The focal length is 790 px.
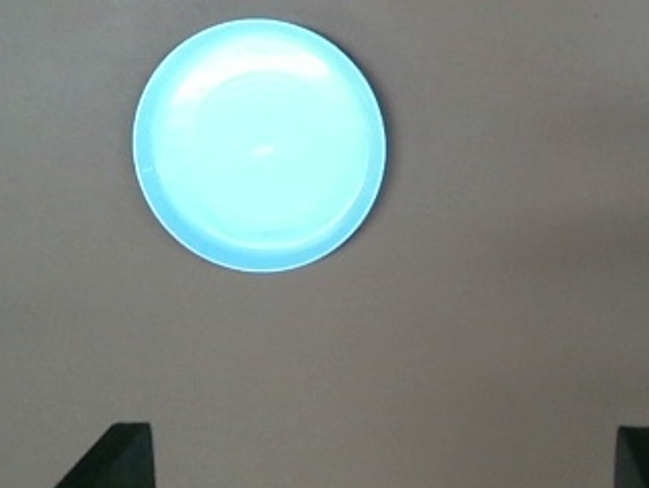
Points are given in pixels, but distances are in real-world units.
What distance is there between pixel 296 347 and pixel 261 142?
162 millimetres

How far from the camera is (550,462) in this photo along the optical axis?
2.036ft

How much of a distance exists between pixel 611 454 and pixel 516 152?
0.830 feet

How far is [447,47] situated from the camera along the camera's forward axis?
22.23 inches

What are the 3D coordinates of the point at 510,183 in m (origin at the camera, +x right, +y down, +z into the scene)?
(0.141, -0.046, 0.579)

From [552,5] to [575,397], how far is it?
11.94 inches

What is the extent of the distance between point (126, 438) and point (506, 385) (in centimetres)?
49.9

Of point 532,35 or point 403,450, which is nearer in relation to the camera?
point 532,35

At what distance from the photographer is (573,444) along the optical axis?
615mm

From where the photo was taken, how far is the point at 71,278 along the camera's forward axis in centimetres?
64.3

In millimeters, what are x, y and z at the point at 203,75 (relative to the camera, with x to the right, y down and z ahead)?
(-88, -125, 588)

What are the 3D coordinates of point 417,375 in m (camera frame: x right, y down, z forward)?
(0.074, 0.102, 0.621)

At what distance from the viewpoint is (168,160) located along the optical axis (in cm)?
60.7

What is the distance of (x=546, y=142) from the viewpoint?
56.9 cm

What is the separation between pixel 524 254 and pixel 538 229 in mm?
22

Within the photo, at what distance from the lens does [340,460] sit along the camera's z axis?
644 mm

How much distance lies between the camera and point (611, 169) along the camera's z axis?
0.57 meters

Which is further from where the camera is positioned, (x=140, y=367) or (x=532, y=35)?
(x=140, y=367)

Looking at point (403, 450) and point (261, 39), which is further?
point (403, 450)

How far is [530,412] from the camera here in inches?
24.18

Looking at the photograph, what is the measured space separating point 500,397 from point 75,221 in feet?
1.17
